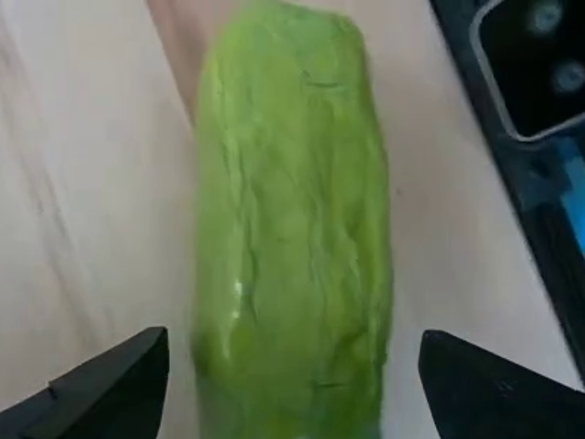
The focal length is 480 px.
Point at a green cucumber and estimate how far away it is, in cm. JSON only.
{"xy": [295, 251], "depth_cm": 8.9}
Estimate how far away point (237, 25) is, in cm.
9.4
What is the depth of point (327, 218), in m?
0.091
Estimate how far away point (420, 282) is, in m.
0.141
